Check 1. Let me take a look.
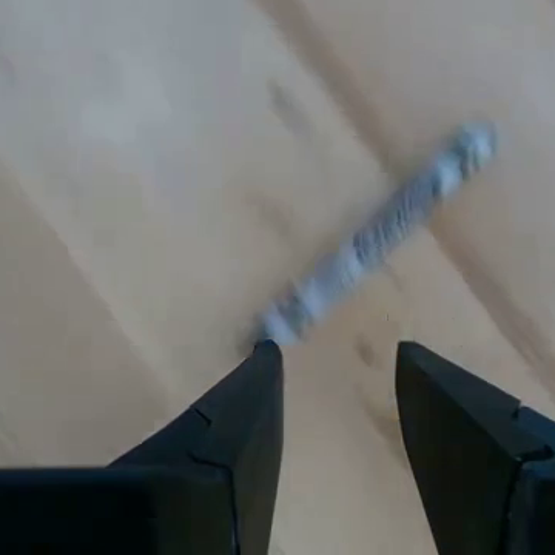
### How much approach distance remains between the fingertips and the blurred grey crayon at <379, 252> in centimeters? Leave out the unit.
3.6

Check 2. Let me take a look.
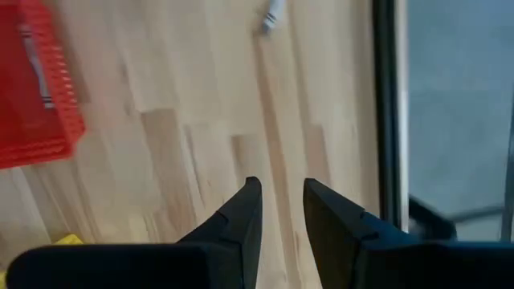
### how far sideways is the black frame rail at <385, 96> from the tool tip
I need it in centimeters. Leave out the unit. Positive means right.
13.6

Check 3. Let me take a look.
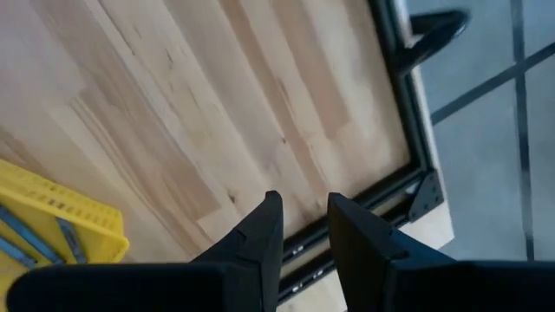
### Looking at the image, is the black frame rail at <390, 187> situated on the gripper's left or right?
right

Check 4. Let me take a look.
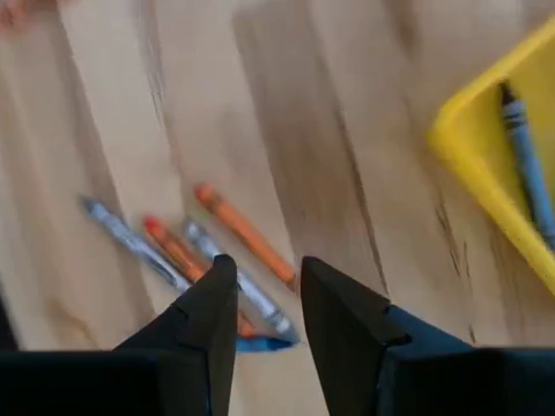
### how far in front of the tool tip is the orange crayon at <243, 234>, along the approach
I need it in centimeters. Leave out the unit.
8.8

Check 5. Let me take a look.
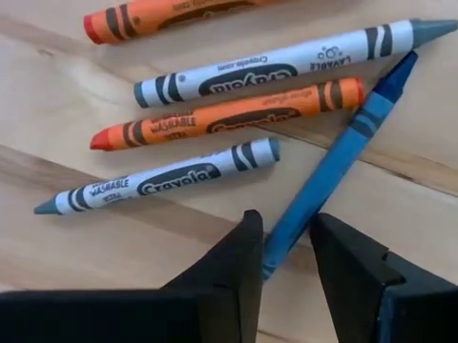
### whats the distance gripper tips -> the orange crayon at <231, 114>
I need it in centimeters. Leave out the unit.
4.5

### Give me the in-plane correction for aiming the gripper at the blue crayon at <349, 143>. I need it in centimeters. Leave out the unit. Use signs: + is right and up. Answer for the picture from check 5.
(1.6, 3.1)

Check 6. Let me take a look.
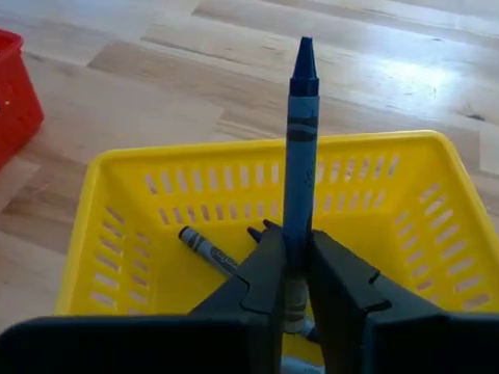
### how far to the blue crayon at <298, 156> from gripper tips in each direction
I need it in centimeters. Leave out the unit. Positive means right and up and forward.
(-0.2, 3.2, -0.7)

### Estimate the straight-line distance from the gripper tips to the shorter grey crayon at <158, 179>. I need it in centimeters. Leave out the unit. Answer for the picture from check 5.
4.9

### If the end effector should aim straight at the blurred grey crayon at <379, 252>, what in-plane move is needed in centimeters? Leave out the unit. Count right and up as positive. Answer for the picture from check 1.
(1.1, 1.4)

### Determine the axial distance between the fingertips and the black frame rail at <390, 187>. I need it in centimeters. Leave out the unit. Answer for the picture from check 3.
23.9

